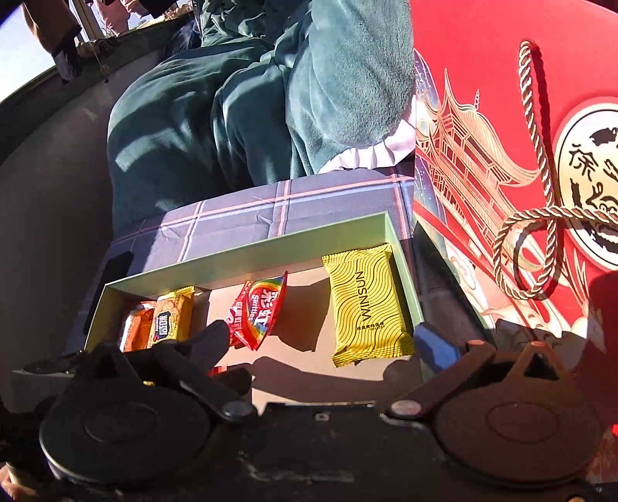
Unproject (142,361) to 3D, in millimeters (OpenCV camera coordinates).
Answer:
(-57, 34, 74)

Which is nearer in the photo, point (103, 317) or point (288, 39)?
point (103, 317)

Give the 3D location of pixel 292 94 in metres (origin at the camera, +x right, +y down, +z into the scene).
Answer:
(-0.044, -0.240, 0.388)

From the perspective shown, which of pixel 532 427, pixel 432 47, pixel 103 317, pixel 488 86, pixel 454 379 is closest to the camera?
pixel 532 427

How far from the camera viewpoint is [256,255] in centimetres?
29.3

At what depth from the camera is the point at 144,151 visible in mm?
470

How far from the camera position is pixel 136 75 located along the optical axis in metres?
1.104

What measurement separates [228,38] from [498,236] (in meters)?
1.159

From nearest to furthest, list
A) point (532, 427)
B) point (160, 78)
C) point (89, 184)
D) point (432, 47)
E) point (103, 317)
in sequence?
point (532, 427), point (432, 47), point (103, 317), point (160, 78), point (89, 184)

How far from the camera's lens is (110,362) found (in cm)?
6.6

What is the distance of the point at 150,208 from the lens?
487mm

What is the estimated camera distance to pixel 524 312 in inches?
6.17

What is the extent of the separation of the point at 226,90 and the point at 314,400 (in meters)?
0.545

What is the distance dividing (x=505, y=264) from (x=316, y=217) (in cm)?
24.2

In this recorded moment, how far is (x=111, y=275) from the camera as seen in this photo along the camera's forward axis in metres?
0.410

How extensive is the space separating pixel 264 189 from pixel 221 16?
0.951 meters

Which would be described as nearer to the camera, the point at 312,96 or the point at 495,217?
the point at 495,217

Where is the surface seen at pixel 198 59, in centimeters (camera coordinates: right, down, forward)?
(-32.7, -51.8, 58.8)

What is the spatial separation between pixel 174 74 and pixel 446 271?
2.309 feet

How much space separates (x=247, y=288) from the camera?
0.280m

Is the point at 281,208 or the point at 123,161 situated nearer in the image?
the point at 281,208

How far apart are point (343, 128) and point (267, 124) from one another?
0.623ft

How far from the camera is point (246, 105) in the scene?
44.8cm
